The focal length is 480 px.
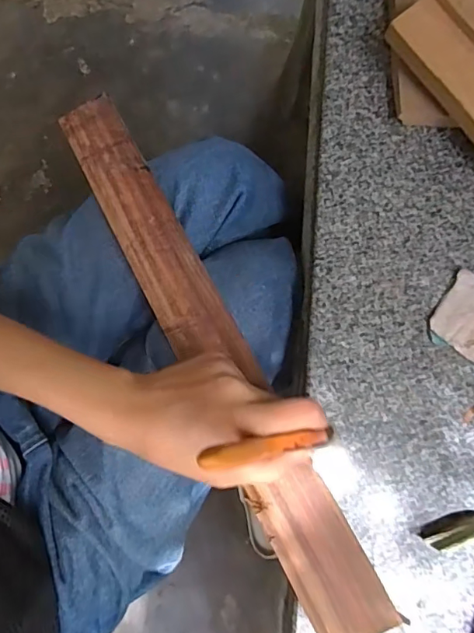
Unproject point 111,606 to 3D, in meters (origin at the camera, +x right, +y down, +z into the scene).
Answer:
(-0.107, 0.241, 0.415)

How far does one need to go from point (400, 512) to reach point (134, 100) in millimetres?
1028

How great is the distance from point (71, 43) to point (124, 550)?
1169mm

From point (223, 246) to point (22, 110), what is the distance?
900 mm

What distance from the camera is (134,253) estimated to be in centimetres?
40.9

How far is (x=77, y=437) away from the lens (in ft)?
1.347

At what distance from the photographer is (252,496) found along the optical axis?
1.213 feet

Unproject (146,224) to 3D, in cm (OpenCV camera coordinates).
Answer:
(-8.0, -8.1, 40.9)

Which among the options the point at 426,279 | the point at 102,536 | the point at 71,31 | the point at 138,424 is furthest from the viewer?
the point at 71,31

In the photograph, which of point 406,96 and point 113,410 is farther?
point 406,96

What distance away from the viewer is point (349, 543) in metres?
0.356

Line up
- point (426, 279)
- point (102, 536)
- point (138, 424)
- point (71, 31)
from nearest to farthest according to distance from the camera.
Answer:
point (138, 424), point (102, 536), point (426, 279), point (71, 31)

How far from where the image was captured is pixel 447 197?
1.460 feet

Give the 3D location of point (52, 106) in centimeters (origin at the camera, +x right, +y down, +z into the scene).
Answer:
(-44.8, -50.9, 108.2)

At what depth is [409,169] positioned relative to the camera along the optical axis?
1.469ft

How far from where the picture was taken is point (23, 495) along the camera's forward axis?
38.7cm

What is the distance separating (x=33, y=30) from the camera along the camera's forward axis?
1103 millimetres

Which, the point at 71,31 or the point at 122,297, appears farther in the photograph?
the point at 71,31

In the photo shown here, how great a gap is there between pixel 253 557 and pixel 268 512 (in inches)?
25.84

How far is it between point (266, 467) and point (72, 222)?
0.283 meters

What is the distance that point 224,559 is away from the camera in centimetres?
97.2

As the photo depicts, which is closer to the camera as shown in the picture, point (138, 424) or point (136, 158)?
point (138, 424)

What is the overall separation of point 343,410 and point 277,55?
98.6 cm
